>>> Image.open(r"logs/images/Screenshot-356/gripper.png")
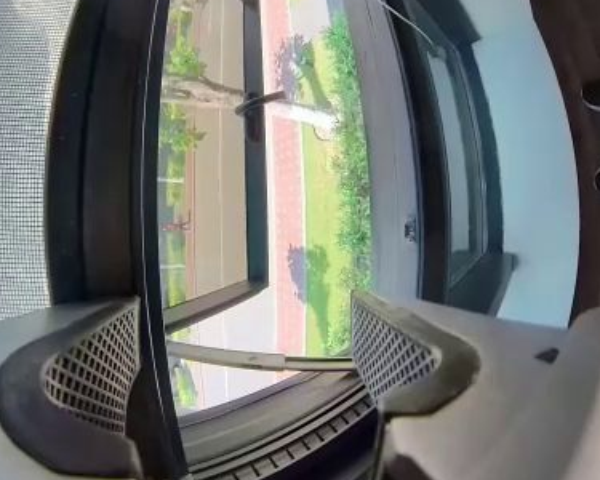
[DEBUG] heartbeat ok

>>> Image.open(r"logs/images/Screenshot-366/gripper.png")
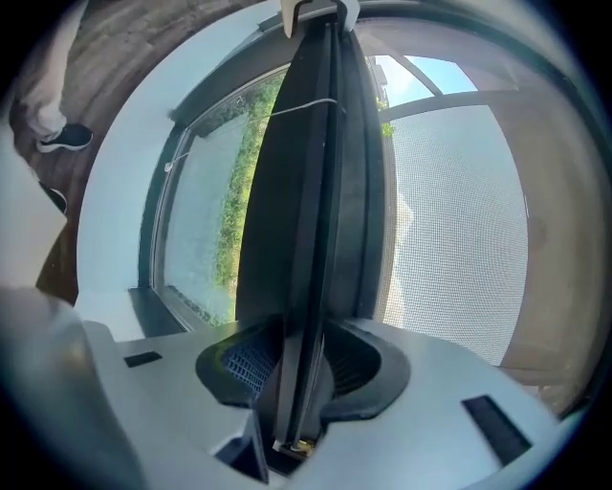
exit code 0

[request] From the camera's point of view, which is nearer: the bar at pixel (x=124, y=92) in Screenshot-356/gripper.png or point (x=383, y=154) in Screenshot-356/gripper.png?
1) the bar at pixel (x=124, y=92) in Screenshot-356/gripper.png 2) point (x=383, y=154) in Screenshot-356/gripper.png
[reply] 1
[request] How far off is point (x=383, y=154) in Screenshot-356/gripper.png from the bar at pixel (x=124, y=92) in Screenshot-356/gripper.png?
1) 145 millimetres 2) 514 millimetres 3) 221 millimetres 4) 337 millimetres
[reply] 4
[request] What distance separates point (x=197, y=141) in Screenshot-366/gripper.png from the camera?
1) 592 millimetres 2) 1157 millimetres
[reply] 1
